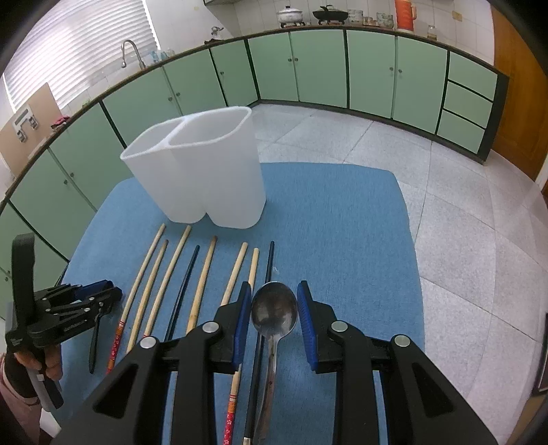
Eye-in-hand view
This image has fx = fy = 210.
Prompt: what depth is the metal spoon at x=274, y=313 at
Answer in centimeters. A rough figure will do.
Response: about 12 centimeters

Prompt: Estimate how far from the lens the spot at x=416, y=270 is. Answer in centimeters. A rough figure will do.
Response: about 18 centimeters

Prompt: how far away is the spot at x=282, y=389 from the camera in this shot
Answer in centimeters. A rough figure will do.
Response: about 14 centimeters

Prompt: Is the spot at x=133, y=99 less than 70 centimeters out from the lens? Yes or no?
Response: no

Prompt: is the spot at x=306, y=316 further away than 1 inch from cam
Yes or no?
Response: yes

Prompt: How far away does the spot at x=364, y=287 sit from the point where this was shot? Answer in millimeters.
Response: about 180 millimeters

